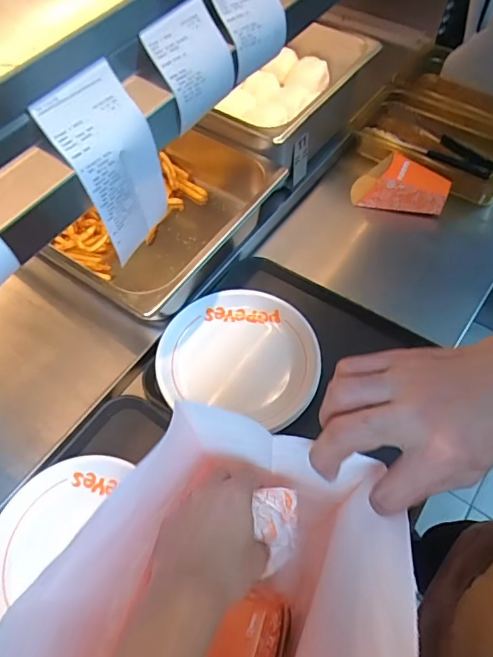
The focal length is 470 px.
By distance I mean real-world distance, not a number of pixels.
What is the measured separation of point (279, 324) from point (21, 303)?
0.391 meters

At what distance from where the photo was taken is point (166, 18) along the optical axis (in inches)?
15.63

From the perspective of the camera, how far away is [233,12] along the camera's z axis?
1.439 feet

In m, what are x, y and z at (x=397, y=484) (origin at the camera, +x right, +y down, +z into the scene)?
(0.082, 0.085, 0.259)

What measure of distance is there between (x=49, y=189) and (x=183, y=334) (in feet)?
1.214

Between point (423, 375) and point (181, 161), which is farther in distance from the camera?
point (181, 161)

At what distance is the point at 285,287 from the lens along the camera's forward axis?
2.508 feet

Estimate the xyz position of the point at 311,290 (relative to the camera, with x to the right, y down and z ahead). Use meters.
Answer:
(0.102, -0.061, 0.750)

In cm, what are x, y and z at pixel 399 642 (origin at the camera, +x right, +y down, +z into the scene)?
(8.2, 16.8, 25.7)

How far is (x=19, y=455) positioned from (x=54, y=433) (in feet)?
0.162

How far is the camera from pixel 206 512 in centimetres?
34.4

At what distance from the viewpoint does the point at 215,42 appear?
0.420 m

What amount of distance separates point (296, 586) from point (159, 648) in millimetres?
335

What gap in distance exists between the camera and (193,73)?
0.415m

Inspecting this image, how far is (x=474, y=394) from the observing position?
10.25 inches

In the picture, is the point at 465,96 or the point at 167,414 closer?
the point at 167,414

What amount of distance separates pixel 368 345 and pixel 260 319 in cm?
20.7

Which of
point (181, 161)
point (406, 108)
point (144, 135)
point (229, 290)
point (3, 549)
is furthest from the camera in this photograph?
point (406, 108)

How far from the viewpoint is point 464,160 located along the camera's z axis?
0.873 metres

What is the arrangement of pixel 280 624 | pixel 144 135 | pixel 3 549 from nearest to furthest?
pixel 144 135 < pixel 280 624 < pixel 3 549

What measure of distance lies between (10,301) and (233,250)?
13.95 inches

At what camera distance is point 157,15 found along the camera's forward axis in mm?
387

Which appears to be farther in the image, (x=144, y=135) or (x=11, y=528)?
(x=11, y=528)
